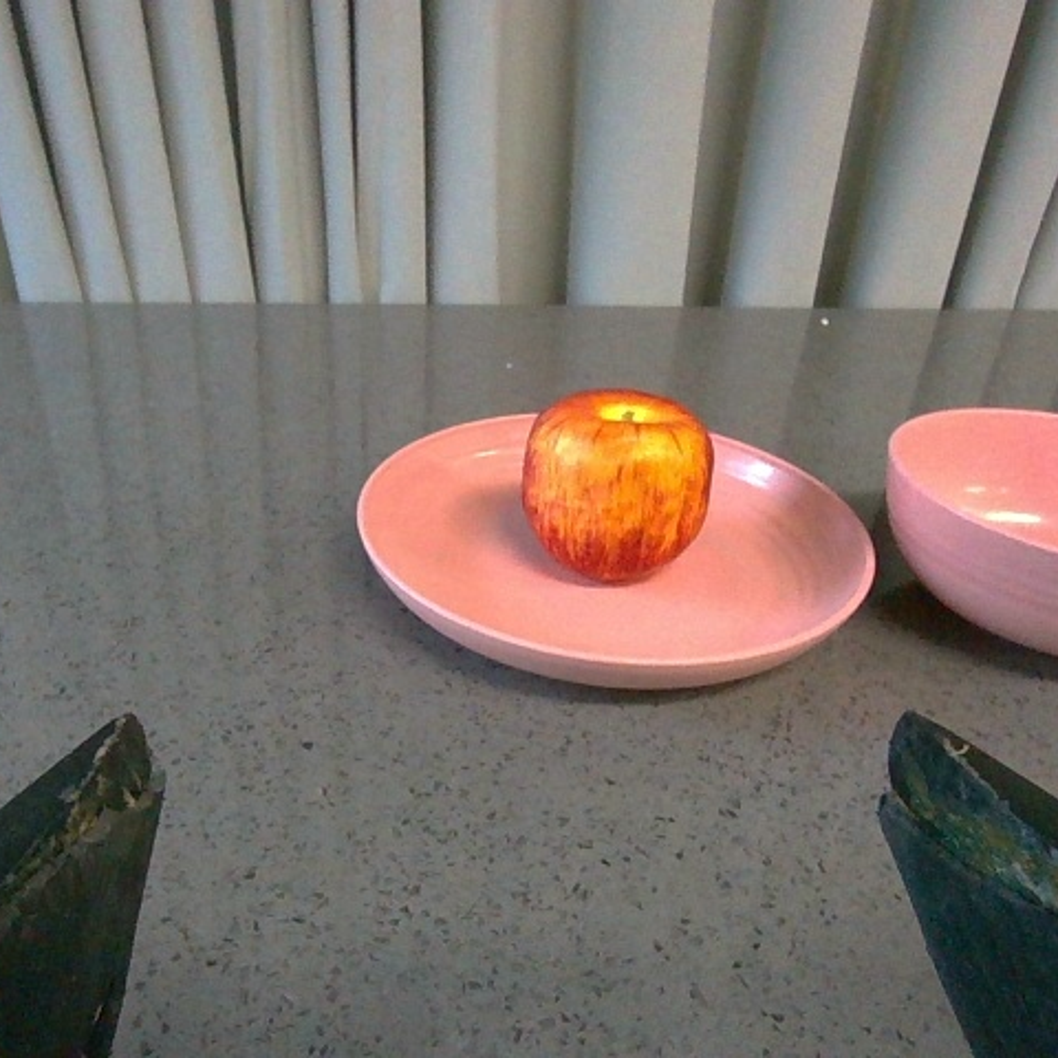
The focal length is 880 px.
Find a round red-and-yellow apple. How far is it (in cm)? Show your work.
Position in the image: (618, 461)
Edges: (604, 580), (627, 392)
Span in pixels = sqrt((627 - 604)^2 + (580 - 392)^2) = 189 px
Actual span ≈ 6.7 cm
Depth = focal length * actual span / span in pixels = 880 * 6.7 / 189 = 31.2 cm
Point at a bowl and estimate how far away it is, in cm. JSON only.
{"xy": [1006, 497], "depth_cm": 36.2}
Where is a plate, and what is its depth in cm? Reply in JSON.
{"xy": [774, 571], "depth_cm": 33.1}
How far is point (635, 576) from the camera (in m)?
0.34
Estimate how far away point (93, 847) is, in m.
0.08
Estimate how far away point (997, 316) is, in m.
0.70
